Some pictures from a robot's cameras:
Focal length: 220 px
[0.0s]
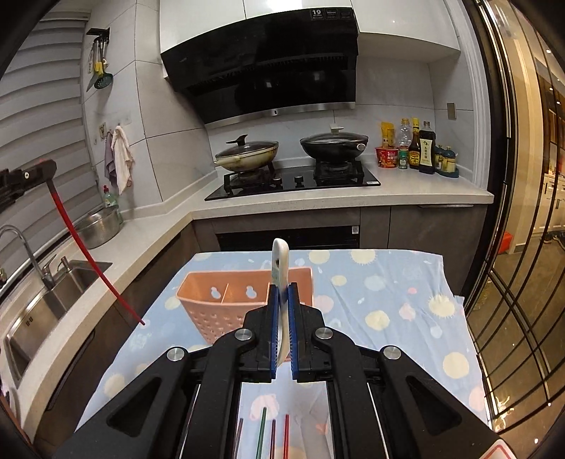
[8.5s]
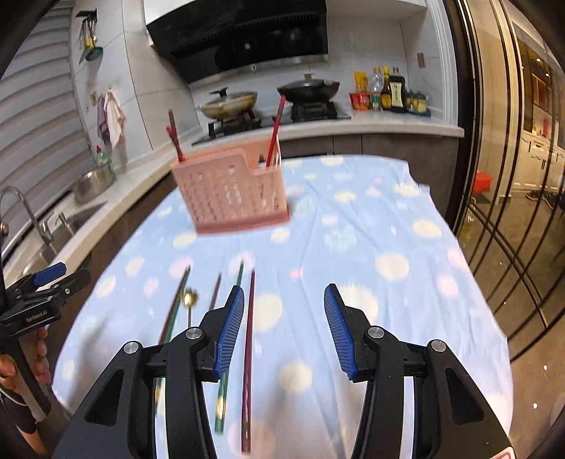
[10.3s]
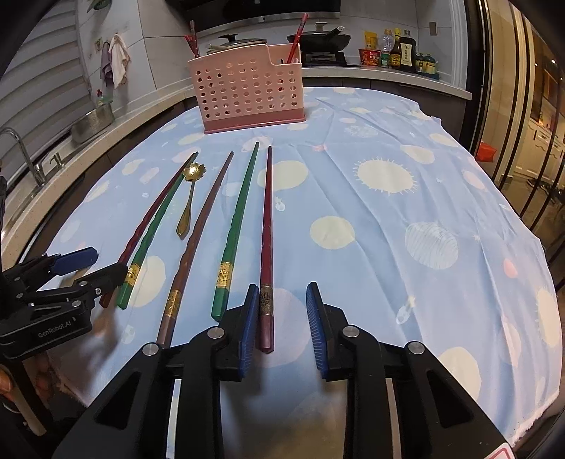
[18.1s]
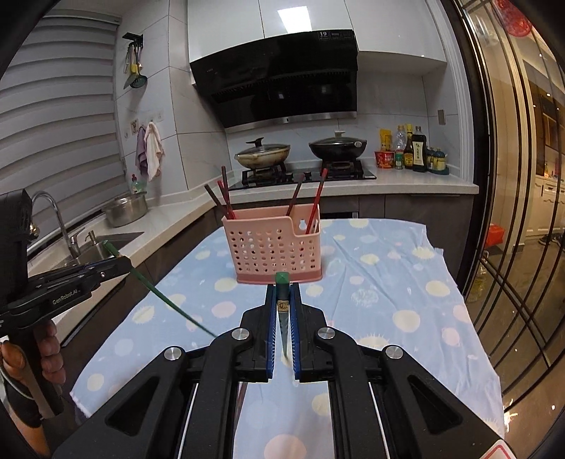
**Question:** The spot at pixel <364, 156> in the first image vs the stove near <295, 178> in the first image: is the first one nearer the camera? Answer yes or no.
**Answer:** no

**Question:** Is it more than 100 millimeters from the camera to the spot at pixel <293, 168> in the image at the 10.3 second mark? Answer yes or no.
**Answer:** yes

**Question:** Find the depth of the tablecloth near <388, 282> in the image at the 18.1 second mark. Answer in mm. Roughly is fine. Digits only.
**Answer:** 397

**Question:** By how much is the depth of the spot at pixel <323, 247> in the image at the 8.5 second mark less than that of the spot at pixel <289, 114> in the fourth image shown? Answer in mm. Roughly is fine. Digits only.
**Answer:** 917

